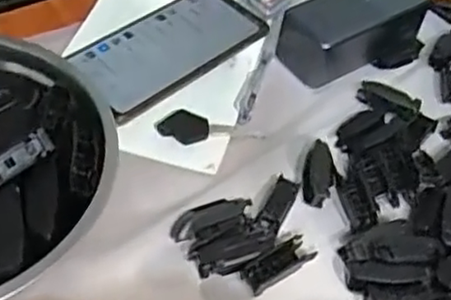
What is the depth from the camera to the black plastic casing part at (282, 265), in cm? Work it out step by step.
Edge pixels: (252, 292), (317, 251)
True size across the line of sight ≈ 4.8 cm
Size in the image = sqrt((317 - 252)^2 + (292 - 251)^2) = 77 px
Focal length ≈ 660 px
Depth = focal length * true size / size in the image = 660 * 4.8 / 77 = 41.1 cm
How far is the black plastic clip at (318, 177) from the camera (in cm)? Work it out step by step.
Edge pixels: (324, 141), (311, 206)
True size across the line of sight ≈ 4.7 cm
Size in the image = sqrt((324 - 311)^2 + (206 - 141)^2) = 66 px
Depth = focal length * true size / size in the image = 660 * 4.7 / 66 = 47.0 cm
